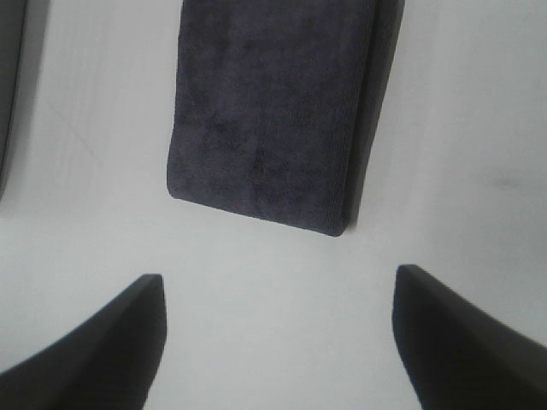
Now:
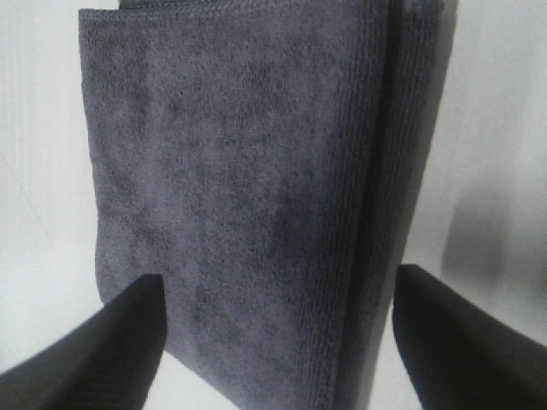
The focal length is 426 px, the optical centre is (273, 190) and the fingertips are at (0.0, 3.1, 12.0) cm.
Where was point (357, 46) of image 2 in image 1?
[363, 3]
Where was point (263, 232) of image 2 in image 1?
[305, 104]
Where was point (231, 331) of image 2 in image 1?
[282, 165]
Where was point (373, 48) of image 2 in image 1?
[371, 4]
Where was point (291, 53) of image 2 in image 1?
[326, 10]
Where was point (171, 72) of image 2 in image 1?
[247, 27]
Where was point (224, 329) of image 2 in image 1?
[277, 165]
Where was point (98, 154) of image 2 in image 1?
[184, 80]
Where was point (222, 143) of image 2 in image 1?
[280, 61]
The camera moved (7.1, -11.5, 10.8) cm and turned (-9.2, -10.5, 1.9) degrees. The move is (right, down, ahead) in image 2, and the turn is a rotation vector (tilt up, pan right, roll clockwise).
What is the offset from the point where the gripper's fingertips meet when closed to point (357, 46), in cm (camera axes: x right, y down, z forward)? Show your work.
Match in image 1: (363, 3)
Lens distortion: small
Corrected for the turn = (363, 3) rotated by (9.2, 10.5, -1.9) degrees = (453, -106)
Disparity in y = -106 − 46 = -152 px
Pixels from centre = -106 − 190 = -296 px
Depth = (focal length × move down − pixels from centre × move ahead) ÷ disparity = (426 × (-11.5) − (-296) × 10.8) ÷ (-152) = (-4899 − (-3196.8)) ÷ (-152) = -1702.2 ÷ (-152) = 11.2 cm
Right of the camera = (x − centre x) × depth ÷ focal length = (357 − 273) × 11.2 ÷ 426 = 2.2 cm
Down from the camera = (y − centre y) × depth ÷ focal length = (46 − 190) × 11.2 ÷ 426 = -3.8 cm
Offset = (right, down, depth) − fingertips = (2.2, -3.8, 11.2) − (0.0, 3.1, 12.0) = (2.2, -6.9, -0.8) cm
Between the fingers? no
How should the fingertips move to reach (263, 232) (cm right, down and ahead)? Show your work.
Match in image 1: (305, 104)
Lens distortion: small
Corrected for the turn = (305, 104) rotated by (9.2, 10.5, -1.9) degrees = (385, 23)
Disparity in y = 23 − 232 = -209 px
Pixels from centre = 23 − 190 = -167 px
Depth = (focal length × move down − pixels from centre × move ahead) ÷ disparity = (426 × (-11.5) − (-167) × 10.8) ÷ (-209) = (-4899 − (-1803.6)) ÷ (-209) = -3095.4 ÷ (-209) = 14.8 cm
Right of the camera = (x − centre x) × depth ÷ focal length = (263 − 273) × 14.8 ÷ 426 = -0.3 cm
Down from the camera = (y − centre y) × depth ÷ focal length = (232 − 190) × 14.8 ÷ 426 = 1.5 cm
Offset = (right, down, depth) − fingertips = (-0.3, 1.5, 14.8) − (0.0, 3.1, 12.0) = (-0.3, -1.6, 2.8) cm
Between the fingers? no
